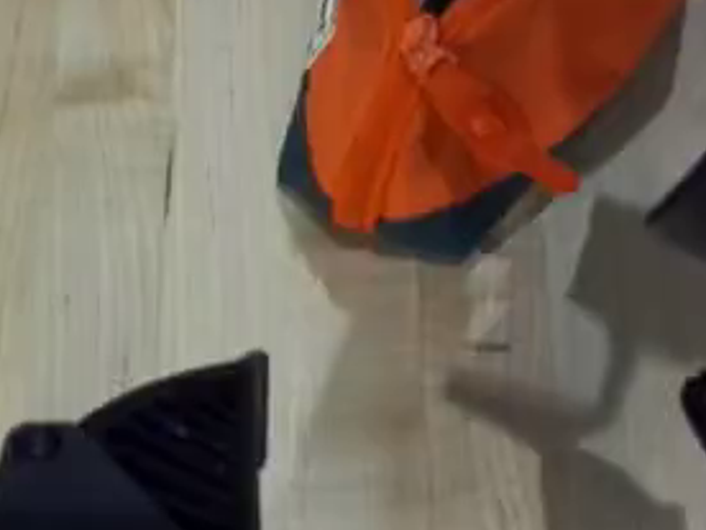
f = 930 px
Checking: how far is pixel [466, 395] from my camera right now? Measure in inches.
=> The depth is 12.6 inches.
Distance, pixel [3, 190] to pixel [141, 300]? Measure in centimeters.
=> Best guess: 7.0 centimeters.
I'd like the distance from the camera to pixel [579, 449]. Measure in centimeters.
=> 31.4 centimeters from the camera.
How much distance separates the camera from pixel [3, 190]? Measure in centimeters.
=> Roughly 34.1 centimeters from the viewpoint.
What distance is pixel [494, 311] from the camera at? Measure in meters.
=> 0.333 meters or so.
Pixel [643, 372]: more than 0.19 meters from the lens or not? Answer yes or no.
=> yes
